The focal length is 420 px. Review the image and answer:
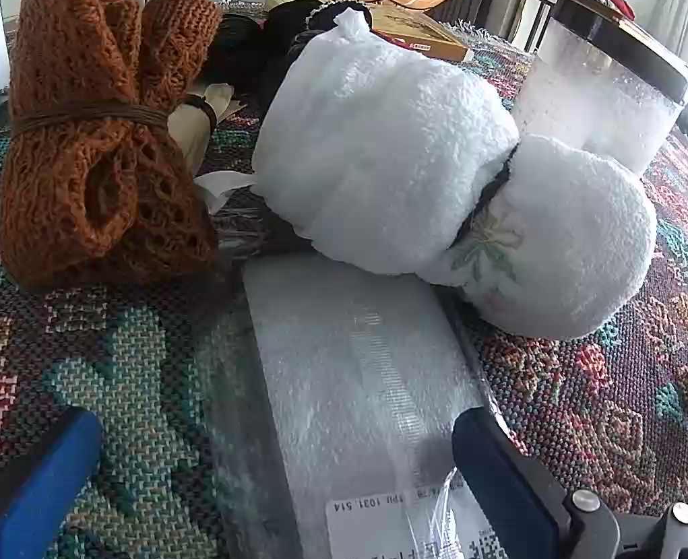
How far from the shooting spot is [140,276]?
0.13m

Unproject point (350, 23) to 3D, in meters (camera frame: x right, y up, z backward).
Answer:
(0.006, 0.088, -0.125)

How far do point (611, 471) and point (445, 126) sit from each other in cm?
15.3

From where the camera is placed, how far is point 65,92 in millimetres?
97

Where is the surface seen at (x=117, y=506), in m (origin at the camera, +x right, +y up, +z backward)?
(-0.062, -0.065, -0.092)

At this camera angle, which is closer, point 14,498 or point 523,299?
point 14,498

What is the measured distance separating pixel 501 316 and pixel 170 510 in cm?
13.3

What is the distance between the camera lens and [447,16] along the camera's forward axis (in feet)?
7.44

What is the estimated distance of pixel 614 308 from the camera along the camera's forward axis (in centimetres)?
13.2

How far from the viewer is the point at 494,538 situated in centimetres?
10.6

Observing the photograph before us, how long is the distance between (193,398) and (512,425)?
0.12 metres

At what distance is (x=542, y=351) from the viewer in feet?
0.56

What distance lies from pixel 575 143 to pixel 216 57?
0.20 meters

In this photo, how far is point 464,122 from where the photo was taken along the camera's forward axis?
11.3 cm

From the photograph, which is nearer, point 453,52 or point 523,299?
point 523,299

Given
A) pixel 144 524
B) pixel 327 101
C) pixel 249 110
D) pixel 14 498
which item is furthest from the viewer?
pixel 249 110

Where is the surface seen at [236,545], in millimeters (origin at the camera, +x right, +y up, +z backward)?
(-26, -71, -91)

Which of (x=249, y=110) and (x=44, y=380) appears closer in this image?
(x=44, y=380)

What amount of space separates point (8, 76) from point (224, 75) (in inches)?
7.18

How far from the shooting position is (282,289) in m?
0.15

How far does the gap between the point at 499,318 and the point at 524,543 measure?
0.10m

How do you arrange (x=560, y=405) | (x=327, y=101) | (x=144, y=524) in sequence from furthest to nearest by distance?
(x=560, y=405), (x=327, y=101), (x=144, y=524)

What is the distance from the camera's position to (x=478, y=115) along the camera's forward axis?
0.375ft
